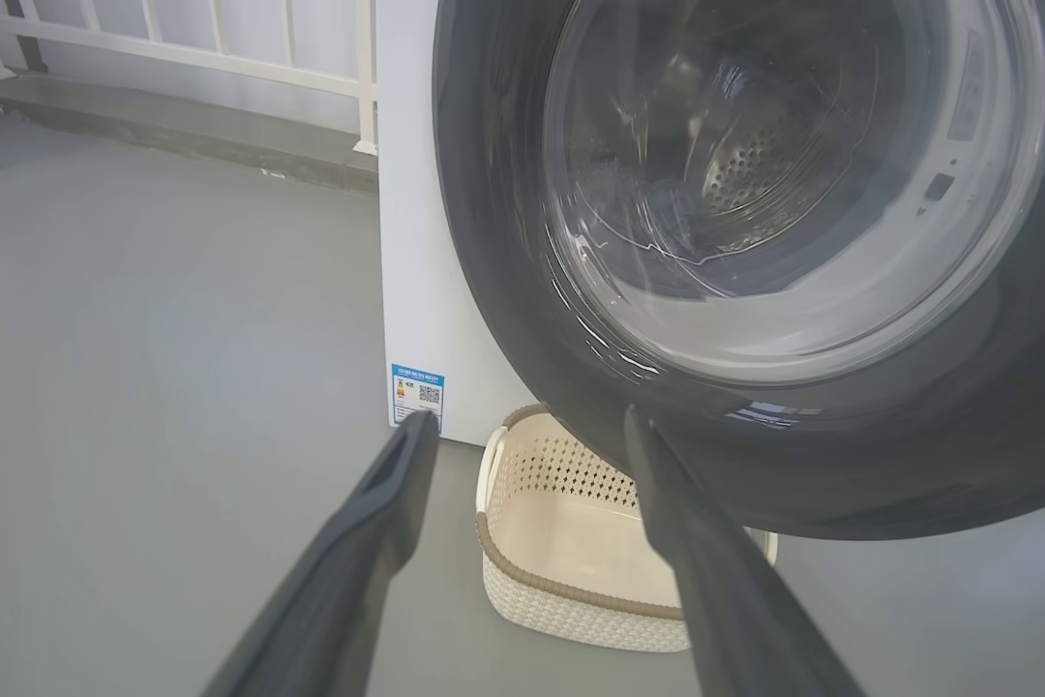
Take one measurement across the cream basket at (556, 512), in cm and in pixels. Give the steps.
True size: about 24.4 cm
Endpoints: (524, 407), (598, 645)
Size in pixels = sqrt((598 - 524)^2 + (645 - 407)^2) = 249 px
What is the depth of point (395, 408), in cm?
61.7
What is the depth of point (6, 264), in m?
0.767
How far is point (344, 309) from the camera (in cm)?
84.4
